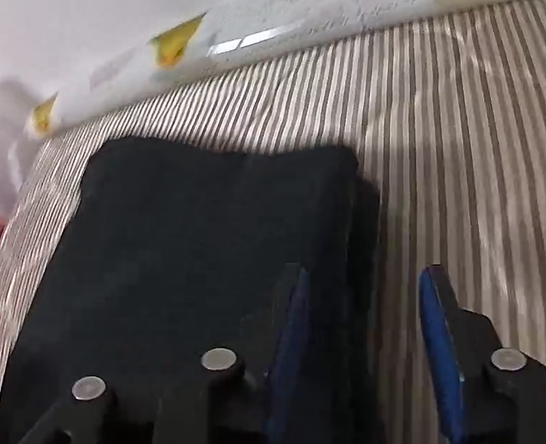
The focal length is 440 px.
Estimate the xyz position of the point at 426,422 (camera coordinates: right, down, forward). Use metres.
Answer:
(0.060, 0.086, 0.163)

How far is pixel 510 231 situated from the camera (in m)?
0.176

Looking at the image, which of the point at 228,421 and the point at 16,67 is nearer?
the point at 228,421

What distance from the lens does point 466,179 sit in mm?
197

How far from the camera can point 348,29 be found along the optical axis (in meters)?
0.313

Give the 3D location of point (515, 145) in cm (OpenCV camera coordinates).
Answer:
(11.9, -3.6, 18.9)

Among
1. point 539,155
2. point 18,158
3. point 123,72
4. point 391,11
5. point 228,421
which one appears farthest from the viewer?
point 18,158

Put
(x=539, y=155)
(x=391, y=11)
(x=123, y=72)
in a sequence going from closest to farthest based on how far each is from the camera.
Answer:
(x=539, y=155) → (x=391, y=11) → (x=123, y=72)

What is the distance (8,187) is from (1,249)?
155mm

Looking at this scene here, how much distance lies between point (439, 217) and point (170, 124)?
0.824 feet

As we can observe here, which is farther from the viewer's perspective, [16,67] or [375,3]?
[16,67]

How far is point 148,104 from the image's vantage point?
405 millimetres

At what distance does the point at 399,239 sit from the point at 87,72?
15.97 inches

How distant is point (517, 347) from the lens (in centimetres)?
15.4

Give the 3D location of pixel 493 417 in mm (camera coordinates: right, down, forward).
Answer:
(37, 37, 66)

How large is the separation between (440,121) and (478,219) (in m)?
0.063

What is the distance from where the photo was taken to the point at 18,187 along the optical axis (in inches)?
22.35

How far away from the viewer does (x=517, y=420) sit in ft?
0.198

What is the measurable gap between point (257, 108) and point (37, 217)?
288 mm

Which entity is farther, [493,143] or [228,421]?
[493,143]

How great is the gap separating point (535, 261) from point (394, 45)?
176mm

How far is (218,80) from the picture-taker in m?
0.361

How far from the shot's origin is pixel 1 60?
0.451 meters
